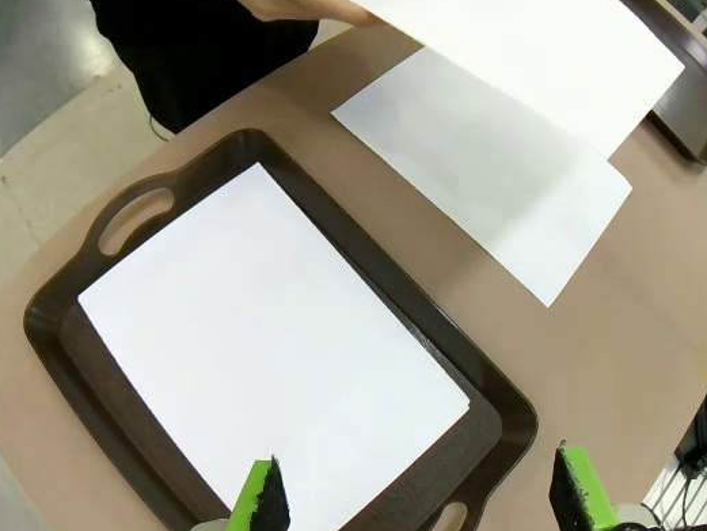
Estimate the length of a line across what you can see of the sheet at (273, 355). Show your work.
Physical size ≈ 21.3 cm
Opposite edges: (176, 441), (360, 278)
Apparent size = √((360 − 176)² + (441 − 278)²) = 246 px
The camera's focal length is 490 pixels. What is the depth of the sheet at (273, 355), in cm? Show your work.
Depth = focal length × physical size / apparent size = 490 × 21.3 / 246 = 42.4 cm
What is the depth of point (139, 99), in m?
1.39
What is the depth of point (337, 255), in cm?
43.3
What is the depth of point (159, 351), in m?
0.38
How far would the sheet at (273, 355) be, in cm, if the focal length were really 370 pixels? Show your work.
Depth = focal length × physical size / apparent size = 370 × 21.3 / 246 = 32.0 cm
